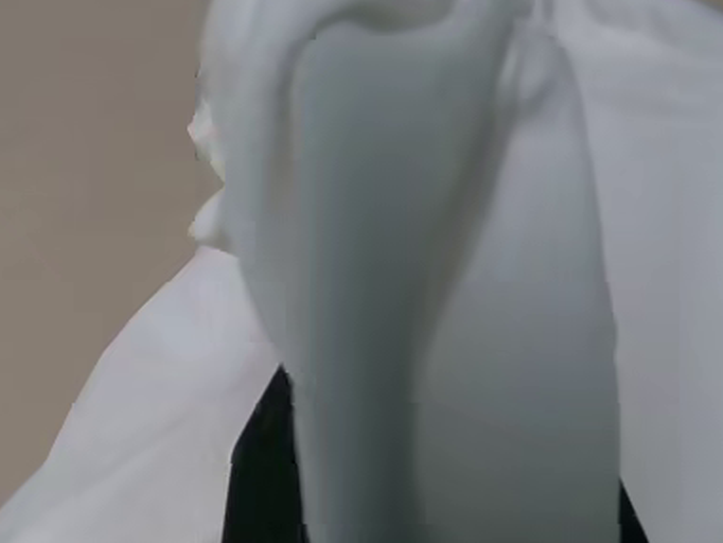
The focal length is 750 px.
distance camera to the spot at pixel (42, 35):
0.358 m
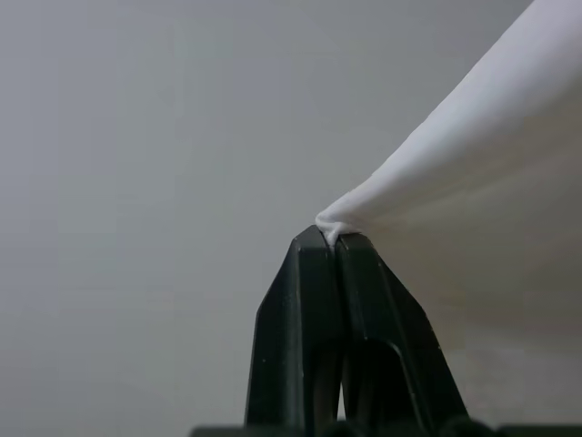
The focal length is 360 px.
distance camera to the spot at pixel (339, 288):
0.072 m
